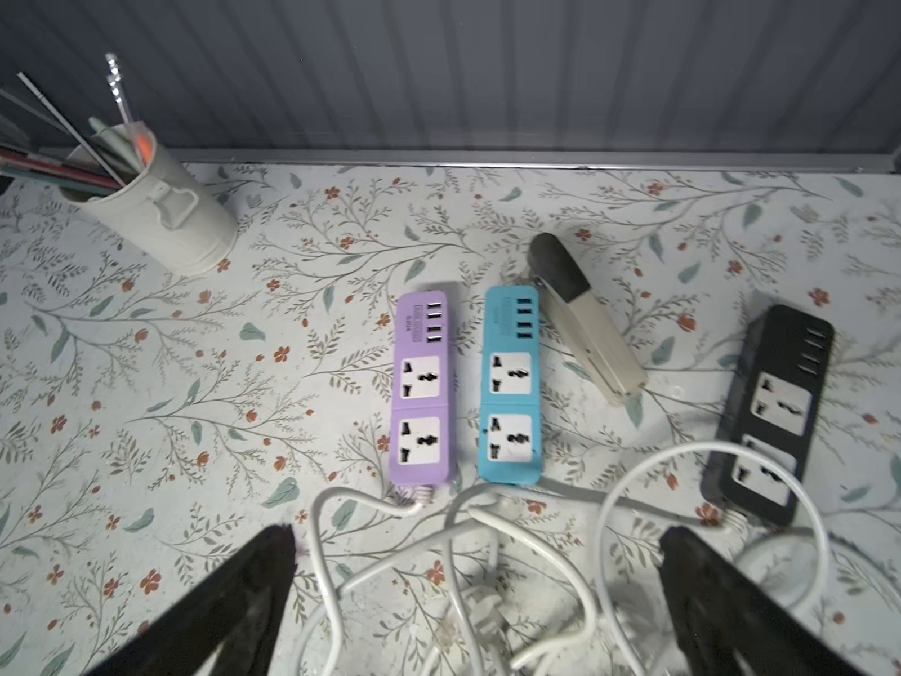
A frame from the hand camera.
> If a printed copy of the photo were rotated by 180 degrees twice, where would the black power strip at x=776, y=409 be, left or right?
A. right
B. left
A.
> If the camera image is displayed rotated a half-turn, which side, right or left, would the black power strip at x=776, y=409 be on relative to the stapler at x=586, y=328?
A. left
B. right
A.
> In a list sorted by increasing x-coordinate, would an object exactly at the image centre come after or before the stapler at x=586, y=328?
A. after
B. before
B.
